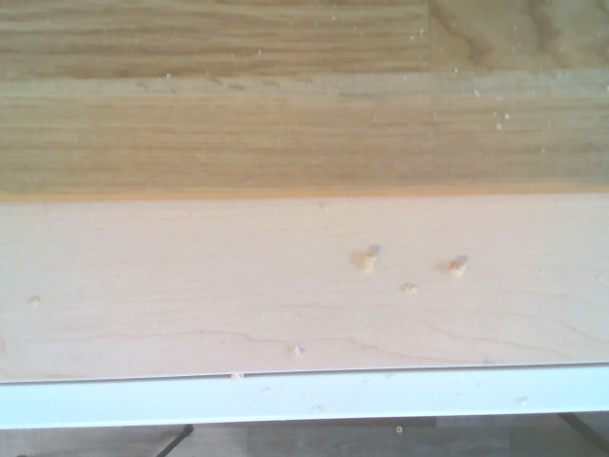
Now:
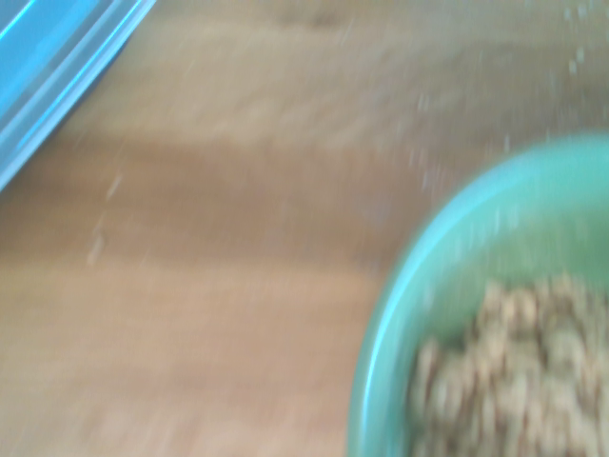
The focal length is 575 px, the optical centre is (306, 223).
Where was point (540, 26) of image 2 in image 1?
out of view
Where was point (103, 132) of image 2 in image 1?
out of view
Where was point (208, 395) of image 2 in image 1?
out of view
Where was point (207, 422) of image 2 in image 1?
out of view
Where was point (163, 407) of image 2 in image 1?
out of view
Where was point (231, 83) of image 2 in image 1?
out of view
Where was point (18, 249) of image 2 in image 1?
out of view
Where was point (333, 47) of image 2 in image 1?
out of view
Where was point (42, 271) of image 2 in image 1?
out of view
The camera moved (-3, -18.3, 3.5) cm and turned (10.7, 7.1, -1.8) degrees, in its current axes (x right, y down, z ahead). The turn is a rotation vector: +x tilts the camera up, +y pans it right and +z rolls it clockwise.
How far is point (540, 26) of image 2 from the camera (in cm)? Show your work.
Match in image 1: out of view, so can't triangulate
Depth by eye ≈ 25.9 cm
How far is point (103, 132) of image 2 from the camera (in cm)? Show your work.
Match in image 1: out of view, so can't triangulate
Depth by eye ≈ 22.5 cm
